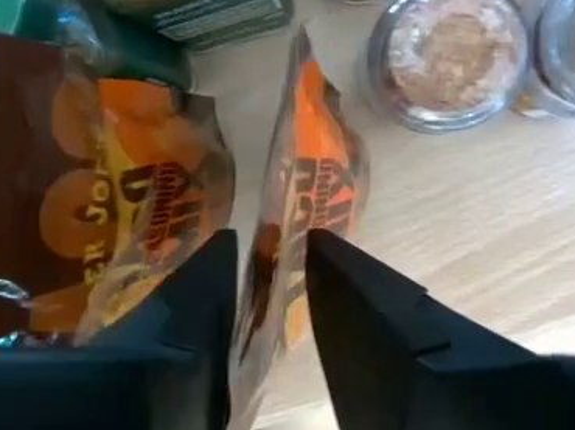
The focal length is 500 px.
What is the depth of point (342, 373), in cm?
8.0
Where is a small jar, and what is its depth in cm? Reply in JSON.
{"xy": [449, 42], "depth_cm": 12.0}
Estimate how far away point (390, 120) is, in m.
0.176
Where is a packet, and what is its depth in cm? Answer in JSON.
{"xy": [104, 182], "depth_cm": 10.1}
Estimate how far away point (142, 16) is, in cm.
12.4
